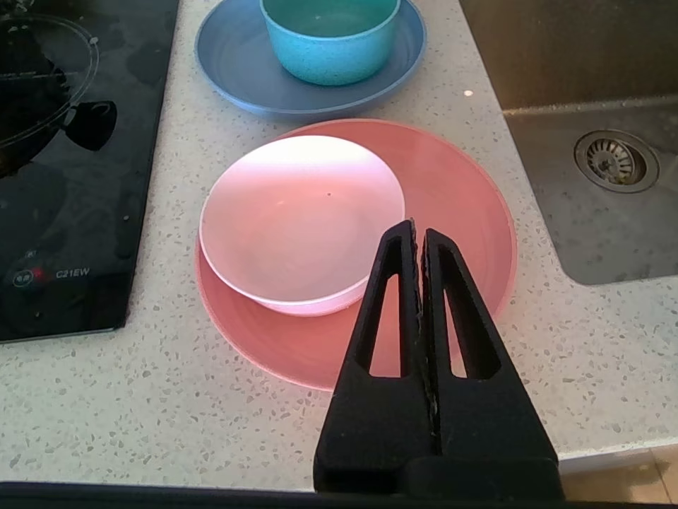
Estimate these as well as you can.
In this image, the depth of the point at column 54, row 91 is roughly 42.7 centimetres.
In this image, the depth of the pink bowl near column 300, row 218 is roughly 33.0 centimetres.
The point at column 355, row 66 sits 38.5 centimetres from the camera.
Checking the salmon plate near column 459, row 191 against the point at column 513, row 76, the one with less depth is the salmon plate near column 459, row 191.
